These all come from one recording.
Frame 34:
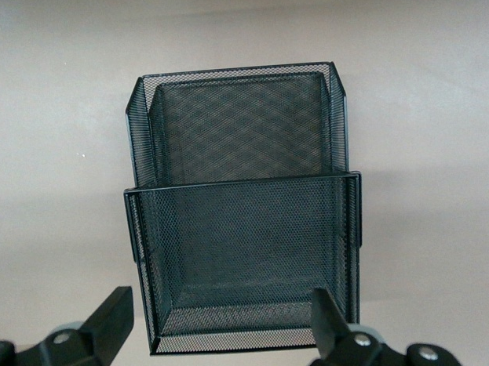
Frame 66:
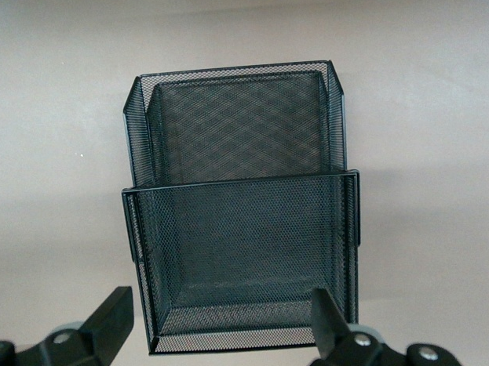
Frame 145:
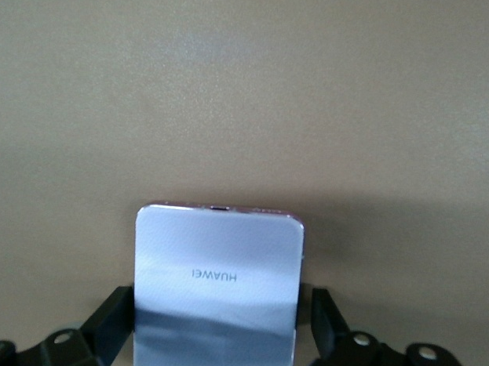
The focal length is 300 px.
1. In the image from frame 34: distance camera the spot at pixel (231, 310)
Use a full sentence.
Looking through the camera, the spot at pixel (231, 310) is about 425 millimeters away.
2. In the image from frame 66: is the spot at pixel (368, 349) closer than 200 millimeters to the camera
yes
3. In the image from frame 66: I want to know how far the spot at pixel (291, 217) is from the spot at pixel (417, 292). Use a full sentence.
Measured point to point, the spot at pixel (291, 217) and the spot at pixel (417, 292) are 245 millimeters apart.
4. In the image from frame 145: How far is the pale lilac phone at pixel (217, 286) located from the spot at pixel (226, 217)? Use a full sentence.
As the crow flies, the pale lilac phone at pixel (217, 286) to the spot at pixel (226, 217) is 31 millimeters.
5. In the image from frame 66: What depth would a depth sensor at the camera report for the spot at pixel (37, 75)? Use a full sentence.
The spot at pixel (37, 75) lies at roughly 454 millimeters from the camera.
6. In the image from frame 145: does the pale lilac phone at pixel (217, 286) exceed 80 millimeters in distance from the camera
yes
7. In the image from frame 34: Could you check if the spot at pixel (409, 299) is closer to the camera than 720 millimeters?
yes
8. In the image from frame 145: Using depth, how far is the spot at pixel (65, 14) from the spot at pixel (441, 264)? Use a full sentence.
The real-world distance between the spot at pixel (65, 14) and the spot at pixel (441, 264) is approximately 214 millimeters.
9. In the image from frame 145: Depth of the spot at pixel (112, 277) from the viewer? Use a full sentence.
The estimated depth of the spot at pixel (112, 277) from the camera is 152 millimeters.
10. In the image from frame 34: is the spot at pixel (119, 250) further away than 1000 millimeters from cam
no
